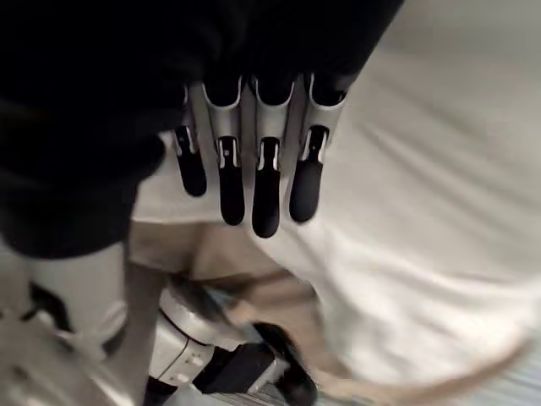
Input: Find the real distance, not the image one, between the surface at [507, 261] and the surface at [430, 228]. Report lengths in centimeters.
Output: around 5.8 cm
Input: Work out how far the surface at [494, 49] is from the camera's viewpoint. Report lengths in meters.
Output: around 0.108 m
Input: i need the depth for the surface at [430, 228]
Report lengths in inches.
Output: around 6.7 in
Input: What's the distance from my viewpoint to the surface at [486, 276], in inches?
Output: around 7.2 in
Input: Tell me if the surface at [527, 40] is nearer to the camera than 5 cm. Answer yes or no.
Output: no
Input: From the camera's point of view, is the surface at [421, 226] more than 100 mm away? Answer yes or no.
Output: yes
